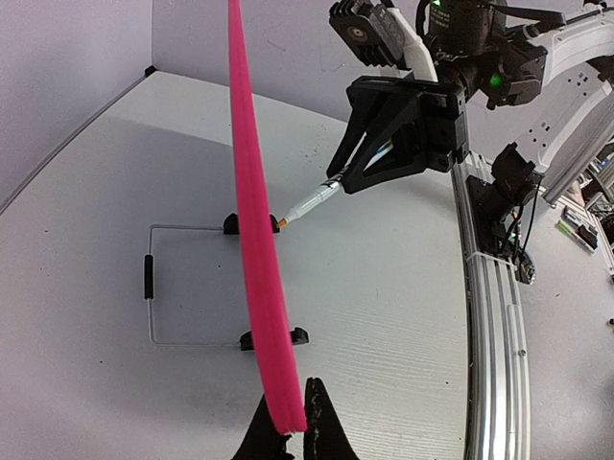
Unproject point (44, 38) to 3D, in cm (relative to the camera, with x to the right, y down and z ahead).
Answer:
(-39.6, -28.9, 34.3)

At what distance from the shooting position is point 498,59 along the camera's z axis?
0.247 metres

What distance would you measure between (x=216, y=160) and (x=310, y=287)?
0.839ft

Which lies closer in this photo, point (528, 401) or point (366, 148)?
point (366, 148)

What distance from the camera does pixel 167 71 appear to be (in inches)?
27.15

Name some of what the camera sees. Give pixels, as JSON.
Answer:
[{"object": "thin wire stand", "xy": [150, 287]}]

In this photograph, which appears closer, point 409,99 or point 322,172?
point 409,99

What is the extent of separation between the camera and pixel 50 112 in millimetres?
427

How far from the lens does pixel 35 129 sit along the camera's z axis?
40.9 cm

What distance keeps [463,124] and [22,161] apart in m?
0.610

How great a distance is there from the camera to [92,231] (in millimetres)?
376

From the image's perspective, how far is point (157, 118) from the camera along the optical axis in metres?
0.547

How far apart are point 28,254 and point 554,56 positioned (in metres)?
0.683

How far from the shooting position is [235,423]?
0.282 meters

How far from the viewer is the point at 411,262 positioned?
46.3 centimetres

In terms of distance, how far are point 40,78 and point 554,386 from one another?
947 mm

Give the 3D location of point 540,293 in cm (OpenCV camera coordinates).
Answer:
(43.6, 12.5, 46.9)

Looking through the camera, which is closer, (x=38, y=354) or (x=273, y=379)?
(x=273, y=379)
